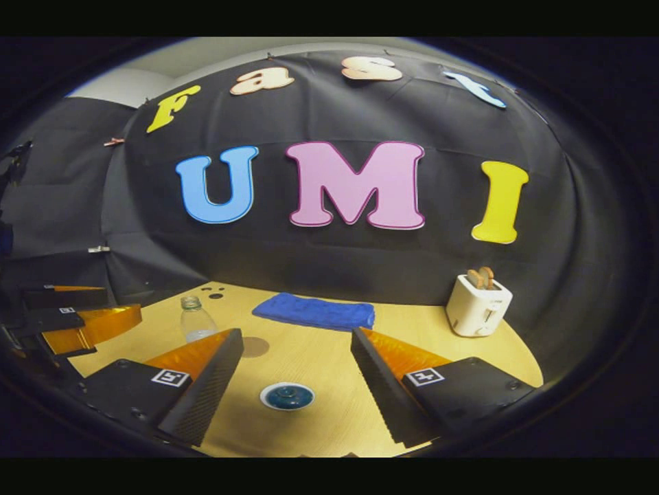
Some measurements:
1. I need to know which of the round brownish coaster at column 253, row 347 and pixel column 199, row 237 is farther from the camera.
Pixel column 199, row 237
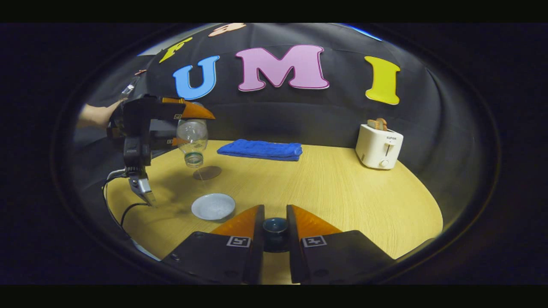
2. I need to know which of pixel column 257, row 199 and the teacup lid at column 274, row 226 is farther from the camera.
Pixel column 257, row 199
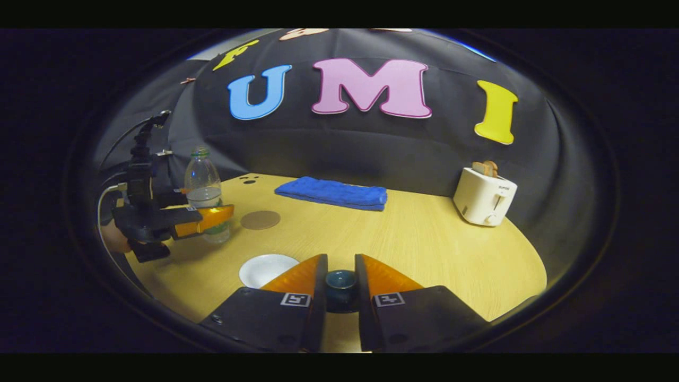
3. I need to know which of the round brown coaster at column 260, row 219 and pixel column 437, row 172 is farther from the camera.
Pixel column 437, row 172
